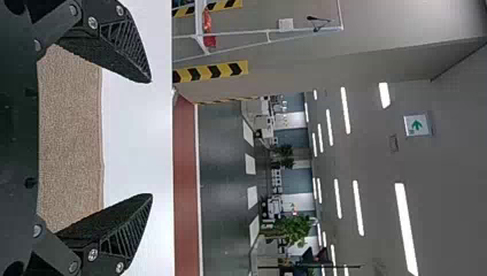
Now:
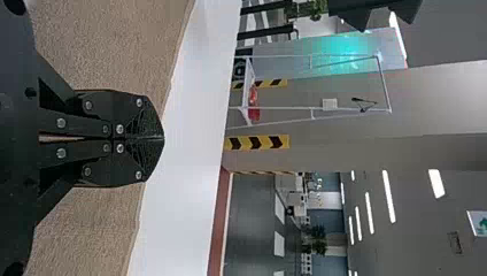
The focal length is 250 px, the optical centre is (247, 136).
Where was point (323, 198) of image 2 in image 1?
[289, 118]
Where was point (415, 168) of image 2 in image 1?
[365, 82]
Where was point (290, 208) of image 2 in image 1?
[258, 131]
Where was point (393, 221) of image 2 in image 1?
[348, 132]
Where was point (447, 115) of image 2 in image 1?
[393, 29]
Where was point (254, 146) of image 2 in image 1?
[214, 75]
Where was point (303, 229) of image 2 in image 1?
[272, 149]
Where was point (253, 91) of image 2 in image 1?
[206, 16]
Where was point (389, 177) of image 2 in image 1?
[346, 93]
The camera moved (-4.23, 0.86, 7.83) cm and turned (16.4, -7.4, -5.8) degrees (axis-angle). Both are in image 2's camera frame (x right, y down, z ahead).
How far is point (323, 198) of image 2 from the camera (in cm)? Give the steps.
Match in image 1: (289, 118)
Lens distortion: small
With the camera's turn undone = (289, 118) rotated by (-16.4, 7.4, 5.8) degrees = (323, 197)
Parallax in y = 197 - 198 = -1 px, too small to triangulate
Depth by eye ~ 1381.3 cm
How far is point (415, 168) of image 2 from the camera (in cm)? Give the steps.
Match in image 1: (365, 82)
Lens distortion: small
With the camera's turn undone = (365, 82) rotated by (-16.4, 7.4, 5.8) degrees = (407, 168)
Parallax in x = 407 - 415 = -8 px, too small to triangulate
Depth by eye ~ 245.8 cm
